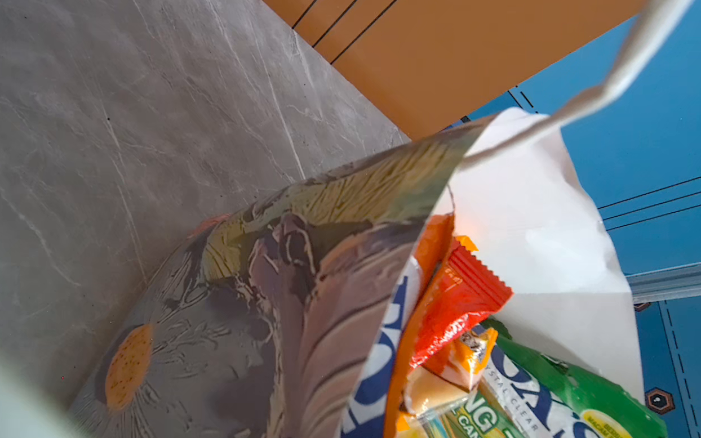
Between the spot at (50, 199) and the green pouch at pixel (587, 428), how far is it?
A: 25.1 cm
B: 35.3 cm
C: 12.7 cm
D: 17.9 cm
B
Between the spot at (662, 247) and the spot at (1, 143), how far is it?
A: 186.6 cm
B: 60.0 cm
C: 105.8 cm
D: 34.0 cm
C
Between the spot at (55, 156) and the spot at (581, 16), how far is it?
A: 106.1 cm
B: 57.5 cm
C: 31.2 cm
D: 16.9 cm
B
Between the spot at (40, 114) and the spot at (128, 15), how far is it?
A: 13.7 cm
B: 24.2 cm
A
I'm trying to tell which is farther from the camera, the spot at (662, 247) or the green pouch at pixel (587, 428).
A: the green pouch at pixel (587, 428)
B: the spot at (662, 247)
B
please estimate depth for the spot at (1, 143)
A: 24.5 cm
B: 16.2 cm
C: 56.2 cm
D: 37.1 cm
A
